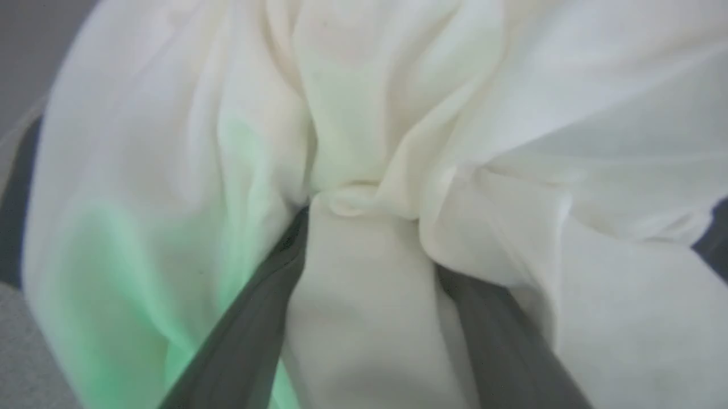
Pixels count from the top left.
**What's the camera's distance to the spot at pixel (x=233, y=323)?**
roughly 63 millimetres

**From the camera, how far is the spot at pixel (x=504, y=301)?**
roughly 69 millimetres

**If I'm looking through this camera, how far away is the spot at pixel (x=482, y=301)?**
roughly 71 millimetres

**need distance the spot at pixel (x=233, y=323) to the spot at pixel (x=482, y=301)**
roughly 60 millimetres

